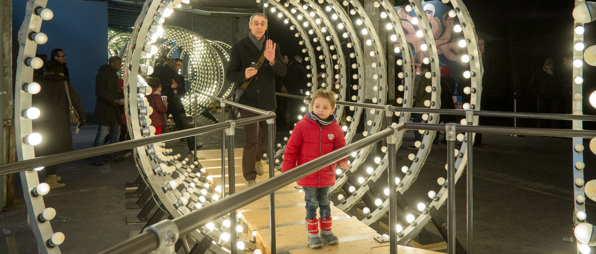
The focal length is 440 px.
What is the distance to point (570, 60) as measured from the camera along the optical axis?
27.3 ft

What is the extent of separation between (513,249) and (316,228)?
2.18 metres

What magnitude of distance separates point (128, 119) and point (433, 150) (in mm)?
8246

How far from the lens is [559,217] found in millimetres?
5281

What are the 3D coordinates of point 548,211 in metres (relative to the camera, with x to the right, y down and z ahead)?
(3.14, 1.06, 5.51)

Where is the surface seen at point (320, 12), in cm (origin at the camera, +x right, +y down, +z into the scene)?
(34, -173, 666)

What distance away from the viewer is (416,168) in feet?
15.3

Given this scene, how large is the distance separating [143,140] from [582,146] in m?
3.26

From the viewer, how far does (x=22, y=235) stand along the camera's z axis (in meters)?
4.63

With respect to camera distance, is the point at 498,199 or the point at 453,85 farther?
the point at 453,85

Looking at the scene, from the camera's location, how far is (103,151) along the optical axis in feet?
7.30

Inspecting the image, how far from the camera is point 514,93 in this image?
33.0 feet

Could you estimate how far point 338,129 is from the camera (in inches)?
147

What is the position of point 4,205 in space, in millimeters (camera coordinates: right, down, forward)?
(-3713, 986, 5570)

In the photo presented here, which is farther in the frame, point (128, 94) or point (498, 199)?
point (498, 199)

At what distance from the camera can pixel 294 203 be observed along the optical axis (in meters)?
4.77

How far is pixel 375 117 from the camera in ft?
19.7

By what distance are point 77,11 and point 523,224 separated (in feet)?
34.1

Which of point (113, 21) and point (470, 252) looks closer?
point (470, 252)

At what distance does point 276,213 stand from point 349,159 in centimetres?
304

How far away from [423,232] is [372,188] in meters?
0.83

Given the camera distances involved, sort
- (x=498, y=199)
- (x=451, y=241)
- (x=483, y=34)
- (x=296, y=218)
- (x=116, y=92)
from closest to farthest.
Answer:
(x=451, y=241)
(x=296, y=218)
(x=498, y=199)
(x=116, y=92)
(x=483, y=34)

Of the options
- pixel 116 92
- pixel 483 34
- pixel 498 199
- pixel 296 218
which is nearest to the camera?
pixel 296 218
